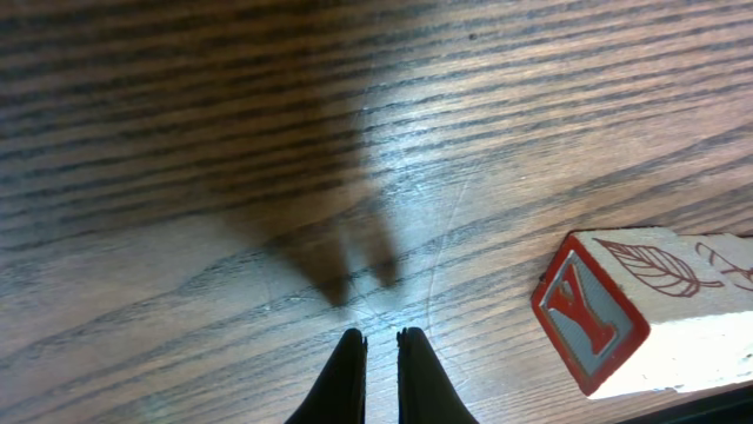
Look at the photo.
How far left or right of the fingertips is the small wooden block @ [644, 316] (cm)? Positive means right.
5.5
